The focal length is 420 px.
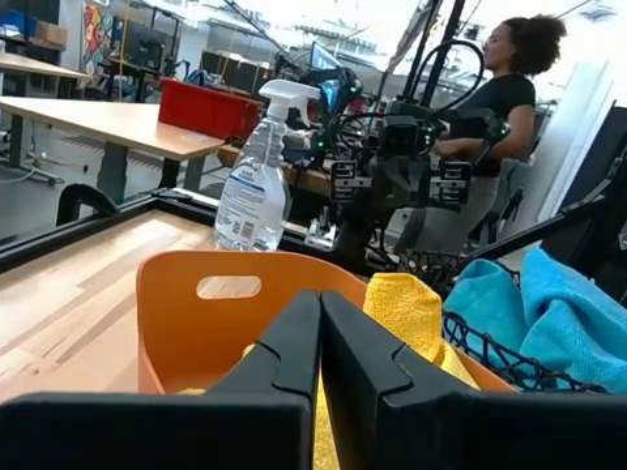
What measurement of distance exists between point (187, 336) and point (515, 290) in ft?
1.158

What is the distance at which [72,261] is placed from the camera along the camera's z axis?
502 millimetres

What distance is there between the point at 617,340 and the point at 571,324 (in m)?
0.050

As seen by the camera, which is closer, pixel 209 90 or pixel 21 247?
pixel 21 247

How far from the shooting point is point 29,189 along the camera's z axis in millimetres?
3162

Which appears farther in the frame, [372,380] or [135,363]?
[135,363]

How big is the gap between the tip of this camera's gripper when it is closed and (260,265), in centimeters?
26.3

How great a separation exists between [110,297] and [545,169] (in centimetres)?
381.5

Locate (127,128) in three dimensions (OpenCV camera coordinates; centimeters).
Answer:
(-74.7, -42.7, 164.4)

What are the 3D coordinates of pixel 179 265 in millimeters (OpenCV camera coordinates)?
(-101, 23, 313)

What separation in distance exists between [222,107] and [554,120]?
2867 millimetres

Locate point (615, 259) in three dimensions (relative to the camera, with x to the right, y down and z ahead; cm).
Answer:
(50.3, 4.1, 73.7)

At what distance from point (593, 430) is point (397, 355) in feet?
0.119

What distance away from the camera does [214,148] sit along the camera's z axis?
5.973ft

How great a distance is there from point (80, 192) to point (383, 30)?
476.8 centimetres

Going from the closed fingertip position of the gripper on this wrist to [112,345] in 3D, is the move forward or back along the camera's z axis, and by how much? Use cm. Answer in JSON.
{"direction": "forward", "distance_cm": 27.5}

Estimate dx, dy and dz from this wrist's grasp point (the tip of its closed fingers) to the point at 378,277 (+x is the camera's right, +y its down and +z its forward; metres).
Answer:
(0.044, 0.011, 0.204)

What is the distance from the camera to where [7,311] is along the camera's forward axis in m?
0.380

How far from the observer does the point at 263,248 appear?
0.681m

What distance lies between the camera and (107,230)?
621 mm

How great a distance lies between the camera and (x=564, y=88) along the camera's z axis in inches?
140.91

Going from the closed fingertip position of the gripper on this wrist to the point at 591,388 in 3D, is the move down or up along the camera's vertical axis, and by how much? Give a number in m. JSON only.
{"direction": "down", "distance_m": 0.095}

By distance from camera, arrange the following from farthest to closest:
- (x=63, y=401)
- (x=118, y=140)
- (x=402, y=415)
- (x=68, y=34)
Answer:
1. (x=68, y=34)
2. (x=118, y=140)
3. (x=402, y=415)
4. (x=63, y=401)

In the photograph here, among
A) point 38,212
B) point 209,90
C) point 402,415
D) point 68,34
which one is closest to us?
point 402,415

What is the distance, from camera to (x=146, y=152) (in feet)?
4.821

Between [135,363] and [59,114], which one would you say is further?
[59,114]

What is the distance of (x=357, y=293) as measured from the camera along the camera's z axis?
0.370m
